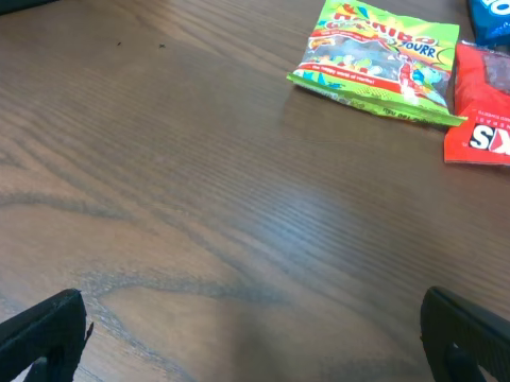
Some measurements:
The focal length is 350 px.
What distance along the pointing axis separates the jaws from the Haribo packet @ (376,63)?

The Haribo packet @ (376,63) is 242 millimeters ahead.

Is the Oreo packet @ (507,25) at a distance of less than 900 millimeters from the tips of the gripper fingers? (Y/N)

Y

how much sideways and how much vertical for the gripper to target the Haribo packet @ (376,63)

It needs 109 millimeters to the right and 48 millimeters up.

